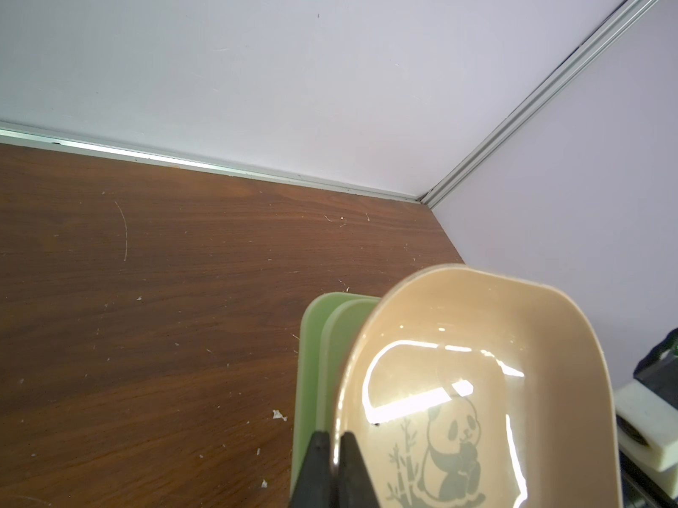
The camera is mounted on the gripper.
Checking: how far is the spot at (395, 74) from the beige panda tray @ (472, 334)? 40.7 cm
Of the two, the beige panda tray @ (472, 334) and the spot at (60, 437), which one is farther back? The spot at (60, 437)
Can you measure the spot at (352, 466) to the spot at (60, 437)? 22.5 cm
